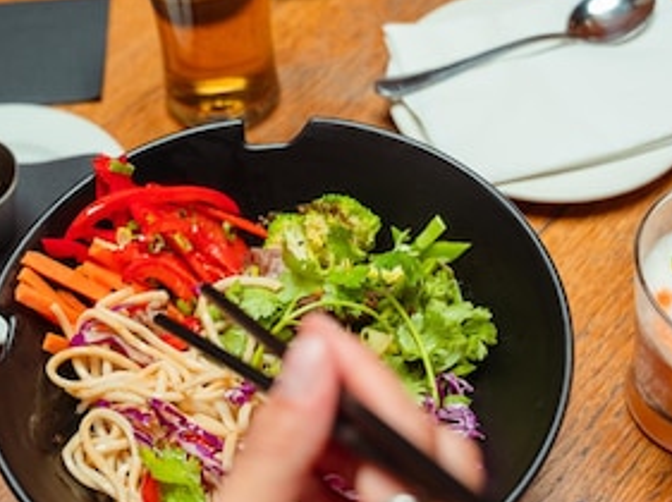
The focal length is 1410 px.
In camera coordinates, the small white plate located at (558, 180) has a depth of 24.1 inches.
The white paper napkin located at (565, 87) appears at a camera distance of 25.1 inches.
